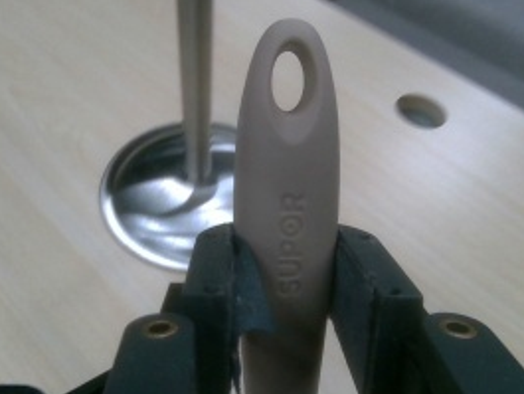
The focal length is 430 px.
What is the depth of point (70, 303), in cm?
27.8
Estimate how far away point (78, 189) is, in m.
0.329
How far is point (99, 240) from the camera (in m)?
0.306
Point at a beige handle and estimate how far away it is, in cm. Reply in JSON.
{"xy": [287, 139], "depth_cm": 8.5}
